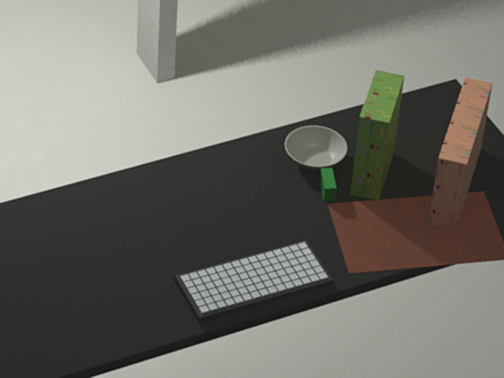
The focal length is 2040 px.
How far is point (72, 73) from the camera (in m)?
5.746
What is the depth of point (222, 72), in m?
5.790
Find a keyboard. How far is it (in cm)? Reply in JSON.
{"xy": [253, 280], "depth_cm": 417.4}
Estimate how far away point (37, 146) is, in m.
5.506
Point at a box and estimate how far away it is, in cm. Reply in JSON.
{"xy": [460, 153], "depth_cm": 423.9}
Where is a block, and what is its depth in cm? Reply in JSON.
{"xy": [327, 184], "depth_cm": 437.4}
